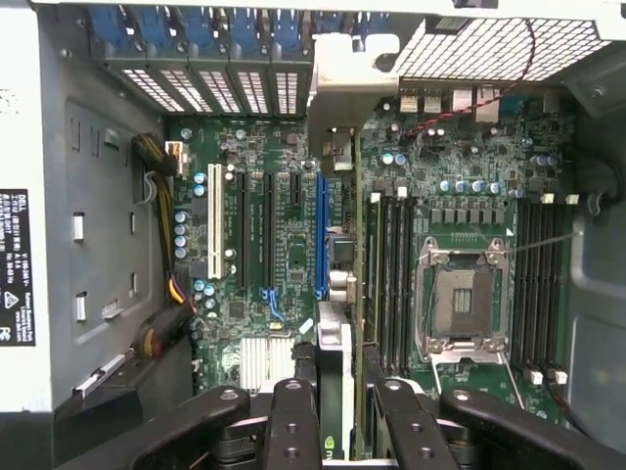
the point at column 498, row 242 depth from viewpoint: 314 millimetres.
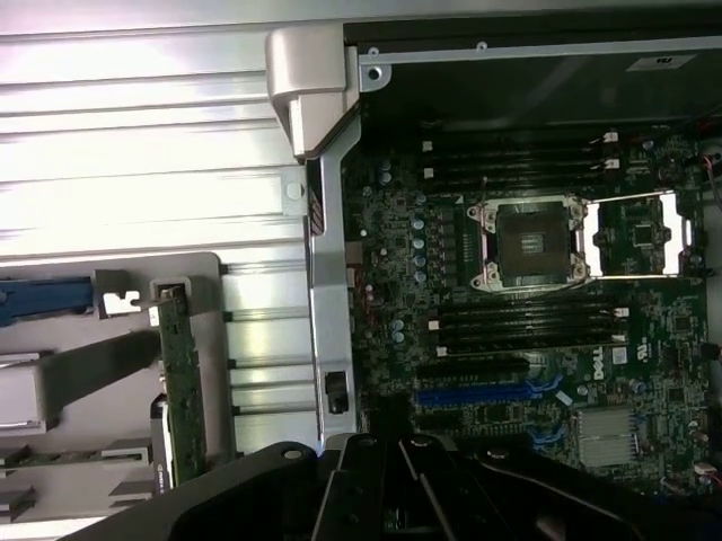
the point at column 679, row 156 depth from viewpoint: 358 millimetres.
